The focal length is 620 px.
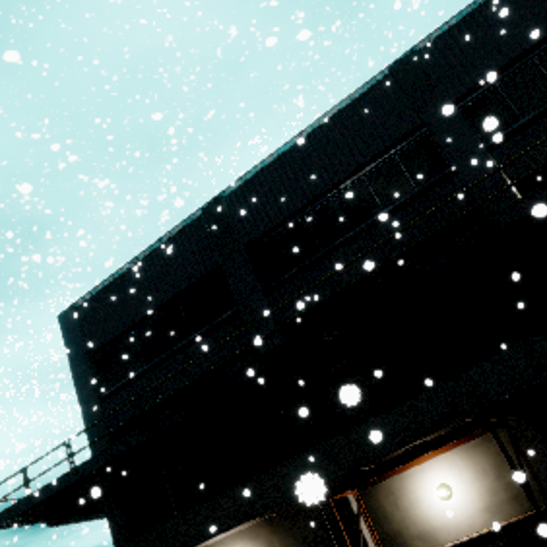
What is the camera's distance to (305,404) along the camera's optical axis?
62.0 ft

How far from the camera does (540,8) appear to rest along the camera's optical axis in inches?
707

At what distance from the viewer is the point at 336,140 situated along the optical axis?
20432 millimetres

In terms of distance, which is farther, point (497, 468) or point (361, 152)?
point (361, 152)

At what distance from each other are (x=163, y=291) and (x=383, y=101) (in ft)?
33.4

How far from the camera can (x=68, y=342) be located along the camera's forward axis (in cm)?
2455

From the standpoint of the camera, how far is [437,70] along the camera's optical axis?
754 inches

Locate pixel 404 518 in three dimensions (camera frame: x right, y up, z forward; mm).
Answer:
(3408, -6515, 17070)

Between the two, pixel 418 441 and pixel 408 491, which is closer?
pixel 418 441

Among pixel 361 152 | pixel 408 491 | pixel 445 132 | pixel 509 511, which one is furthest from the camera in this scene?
pixel 361 152

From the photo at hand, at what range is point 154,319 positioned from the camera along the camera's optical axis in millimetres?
22892

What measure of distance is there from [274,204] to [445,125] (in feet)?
19.7

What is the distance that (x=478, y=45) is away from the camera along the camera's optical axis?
1866 centimetres

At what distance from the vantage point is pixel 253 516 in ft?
58.3

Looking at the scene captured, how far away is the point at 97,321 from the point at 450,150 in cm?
1456

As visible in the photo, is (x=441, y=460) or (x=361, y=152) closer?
(x=441, y=460)

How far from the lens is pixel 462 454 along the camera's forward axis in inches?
656

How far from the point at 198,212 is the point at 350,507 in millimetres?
11142

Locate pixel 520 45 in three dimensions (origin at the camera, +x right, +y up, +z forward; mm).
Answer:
(6937, 6504, 18018)

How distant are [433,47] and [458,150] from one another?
12.1 feet

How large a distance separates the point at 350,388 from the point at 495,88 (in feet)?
54.2

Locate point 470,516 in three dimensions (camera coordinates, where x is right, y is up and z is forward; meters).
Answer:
(4.89, -6.12, 16.29)

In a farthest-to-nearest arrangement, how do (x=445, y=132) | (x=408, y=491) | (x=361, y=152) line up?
1. (x=361, y=152)
2. (x=445, y=132)
3. (x=408, y=491)
